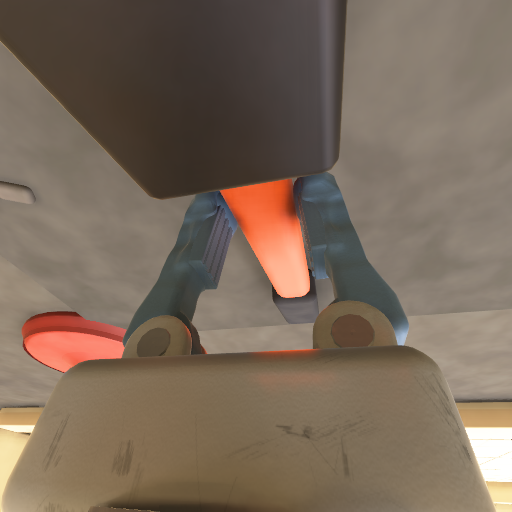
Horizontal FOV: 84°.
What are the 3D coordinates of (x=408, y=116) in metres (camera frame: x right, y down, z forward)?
(0.084, -0.077, 0.156)

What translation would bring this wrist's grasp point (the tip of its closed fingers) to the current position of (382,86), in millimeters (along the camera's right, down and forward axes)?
(62, -64, 25)

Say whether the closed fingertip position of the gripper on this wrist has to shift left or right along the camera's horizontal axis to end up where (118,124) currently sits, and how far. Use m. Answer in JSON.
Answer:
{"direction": "left", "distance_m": 0.031}

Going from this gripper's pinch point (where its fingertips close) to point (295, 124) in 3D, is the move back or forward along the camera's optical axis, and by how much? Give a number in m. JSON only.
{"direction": "back", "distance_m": 0.063}

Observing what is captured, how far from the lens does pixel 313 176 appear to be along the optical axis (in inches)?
4.04

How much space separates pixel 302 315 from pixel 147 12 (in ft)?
0.775

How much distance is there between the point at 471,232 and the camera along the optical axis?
21.5cm

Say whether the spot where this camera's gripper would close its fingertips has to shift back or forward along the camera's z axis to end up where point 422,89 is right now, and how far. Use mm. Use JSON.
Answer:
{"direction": "forward", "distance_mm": 25}

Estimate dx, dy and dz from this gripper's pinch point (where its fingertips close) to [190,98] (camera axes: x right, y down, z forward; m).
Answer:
(-0.015, -0.006, -0.069)

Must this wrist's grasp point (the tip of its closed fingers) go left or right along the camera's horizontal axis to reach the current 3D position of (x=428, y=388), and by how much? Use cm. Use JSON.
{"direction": "right", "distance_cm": 2.1}

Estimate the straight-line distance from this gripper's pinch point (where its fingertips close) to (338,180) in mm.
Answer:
88

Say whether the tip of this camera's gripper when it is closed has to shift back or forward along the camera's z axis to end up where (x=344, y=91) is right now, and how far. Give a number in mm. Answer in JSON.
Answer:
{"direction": "forward", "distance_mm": 27}

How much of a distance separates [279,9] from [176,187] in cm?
4.6

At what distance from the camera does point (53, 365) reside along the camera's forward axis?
433 mm

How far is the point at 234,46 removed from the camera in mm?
44

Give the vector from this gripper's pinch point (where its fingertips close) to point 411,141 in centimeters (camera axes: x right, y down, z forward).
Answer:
(8.8, -4.4, 4.5)

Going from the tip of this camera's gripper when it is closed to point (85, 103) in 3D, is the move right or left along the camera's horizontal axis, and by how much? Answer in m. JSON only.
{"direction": "left", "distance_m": 0.035}

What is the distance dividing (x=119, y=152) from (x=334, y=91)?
0.155ft

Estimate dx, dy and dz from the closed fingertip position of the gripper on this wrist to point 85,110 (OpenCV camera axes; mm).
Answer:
(-36, -5, -67)

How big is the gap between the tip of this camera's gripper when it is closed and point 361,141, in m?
0.087
